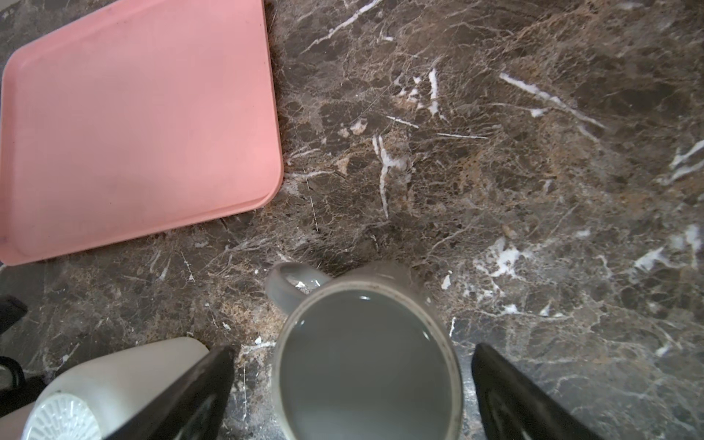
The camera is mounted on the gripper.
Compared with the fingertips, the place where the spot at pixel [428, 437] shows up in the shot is lower.
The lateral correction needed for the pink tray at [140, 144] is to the left.
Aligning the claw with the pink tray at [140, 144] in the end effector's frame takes 23.4 cm left and 3.2 cm up.
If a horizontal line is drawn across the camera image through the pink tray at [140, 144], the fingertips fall below it.
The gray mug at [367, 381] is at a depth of 9.7 cm.
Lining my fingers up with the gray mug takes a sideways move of 0.7 cm right.
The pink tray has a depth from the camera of 27.6 cm.
